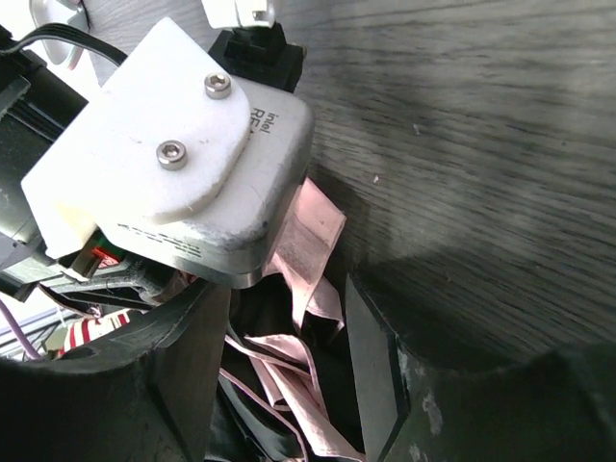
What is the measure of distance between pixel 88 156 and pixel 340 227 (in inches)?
3.15

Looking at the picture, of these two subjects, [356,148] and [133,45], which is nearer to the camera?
[356,148]

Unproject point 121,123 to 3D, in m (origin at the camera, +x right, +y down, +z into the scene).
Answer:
(-0.036, -0.021, 0.078)

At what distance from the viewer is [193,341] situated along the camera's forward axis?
96 mm

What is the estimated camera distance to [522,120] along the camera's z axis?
77 millimetres

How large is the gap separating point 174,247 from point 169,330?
0.065 feet

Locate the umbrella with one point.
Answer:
(297,380)

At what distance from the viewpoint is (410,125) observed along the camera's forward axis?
0.10m

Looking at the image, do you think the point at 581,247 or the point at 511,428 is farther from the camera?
the point at 581,247

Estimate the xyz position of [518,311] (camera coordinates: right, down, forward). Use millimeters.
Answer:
(47, 18, 94)

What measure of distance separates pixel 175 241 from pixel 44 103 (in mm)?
82

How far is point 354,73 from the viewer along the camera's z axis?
113 mm

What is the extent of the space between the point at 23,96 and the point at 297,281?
103mm

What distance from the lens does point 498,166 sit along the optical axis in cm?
8.5

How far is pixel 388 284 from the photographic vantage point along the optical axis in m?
0.14

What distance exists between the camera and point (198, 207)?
0.248 ft

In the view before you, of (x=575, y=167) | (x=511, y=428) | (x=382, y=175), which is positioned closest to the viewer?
(x=511, y=428)

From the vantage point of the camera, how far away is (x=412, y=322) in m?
0.10
